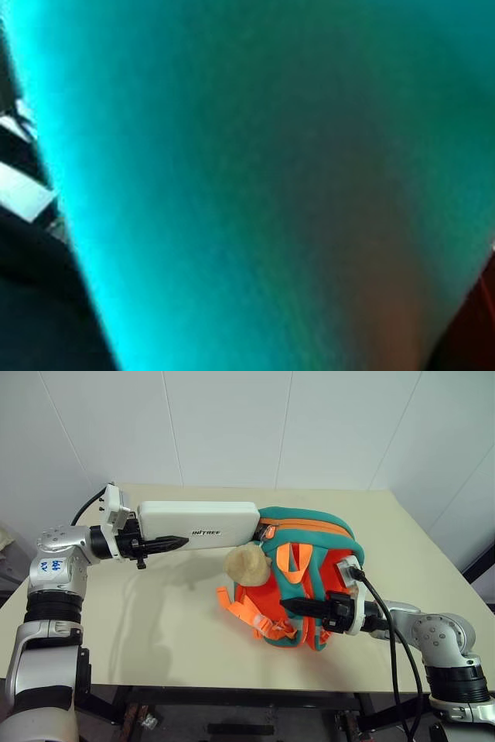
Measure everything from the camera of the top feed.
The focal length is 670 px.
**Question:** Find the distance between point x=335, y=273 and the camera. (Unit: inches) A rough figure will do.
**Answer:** 2 in

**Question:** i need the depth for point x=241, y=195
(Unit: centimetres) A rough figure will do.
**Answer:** 5 cm

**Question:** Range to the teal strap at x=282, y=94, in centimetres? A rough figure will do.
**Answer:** 5 cm

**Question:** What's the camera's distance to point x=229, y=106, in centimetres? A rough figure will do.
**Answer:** 5 cm

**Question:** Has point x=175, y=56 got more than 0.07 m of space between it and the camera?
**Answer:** No

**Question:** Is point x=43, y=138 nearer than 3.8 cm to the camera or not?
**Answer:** No

